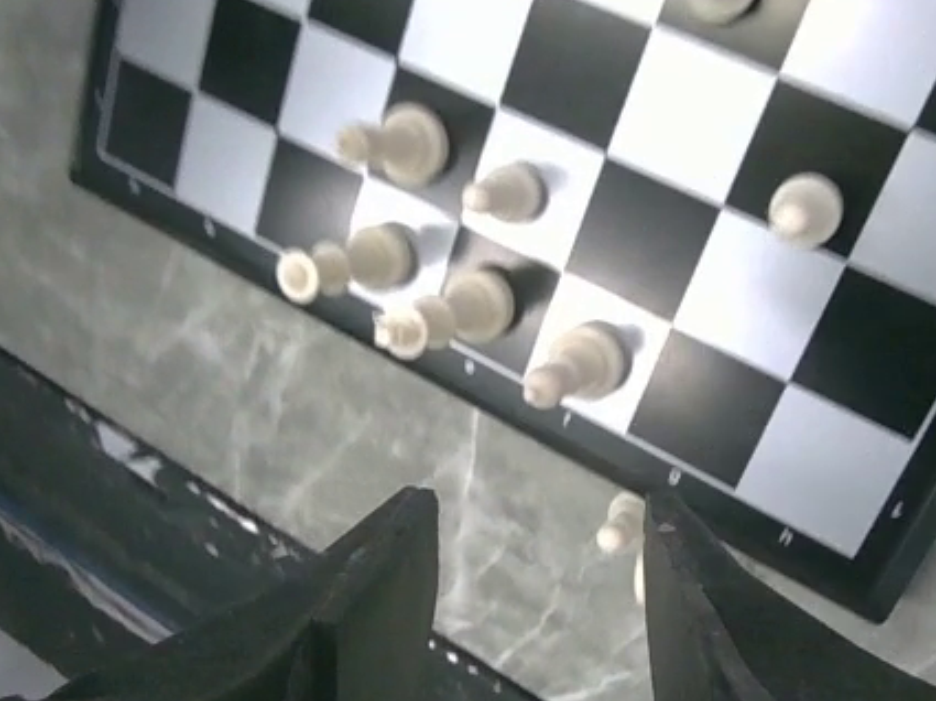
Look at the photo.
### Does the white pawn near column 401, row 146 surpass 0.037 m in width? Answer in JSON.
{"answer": false}

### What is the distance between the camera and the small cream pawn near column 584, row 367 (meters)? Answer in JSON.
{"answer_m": 0.235}

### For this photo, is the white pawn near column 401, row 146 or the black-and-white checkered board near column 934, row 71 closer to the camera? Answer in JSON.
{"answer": "black-and-white checkered board"}

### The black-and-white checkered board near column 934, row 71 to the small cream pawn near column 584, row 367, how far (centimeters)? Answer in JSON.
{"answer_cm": 10.2}

